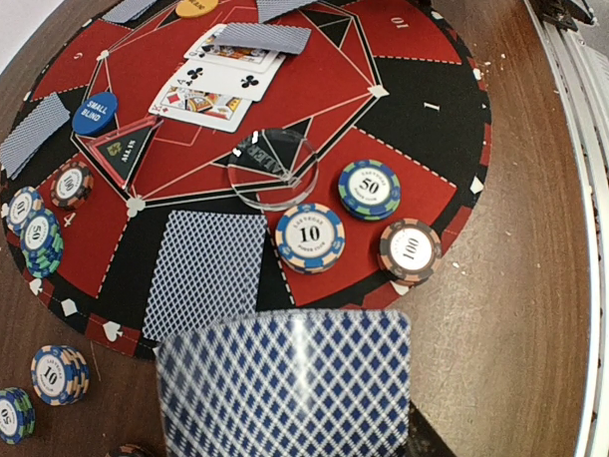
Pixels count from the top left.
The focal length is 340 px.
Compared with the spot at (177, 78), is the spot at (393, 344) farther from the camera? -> Nope
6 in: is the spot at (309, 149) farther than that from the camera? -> Yep
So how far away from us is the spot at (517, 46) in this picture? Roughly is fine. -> Roughly 11 in
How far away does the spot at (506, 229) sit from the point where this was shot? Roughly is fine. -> Roughly 8 in
